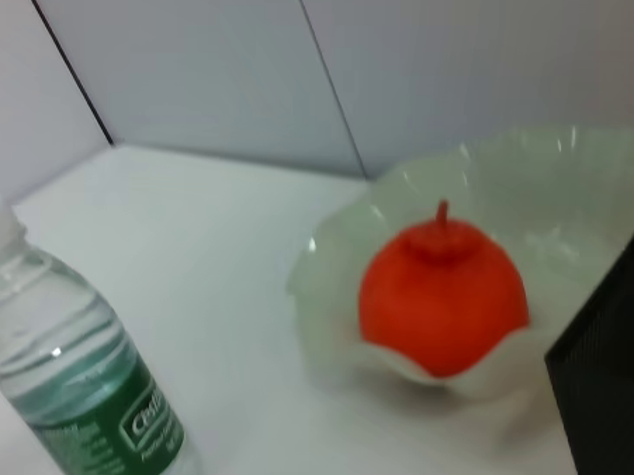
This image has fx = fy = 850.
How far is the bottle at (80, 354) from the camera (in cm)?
36.2
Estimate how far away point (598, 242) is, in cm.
47.8
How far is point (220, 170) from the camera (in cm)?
78.3
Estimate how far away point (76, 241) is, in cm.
76.1
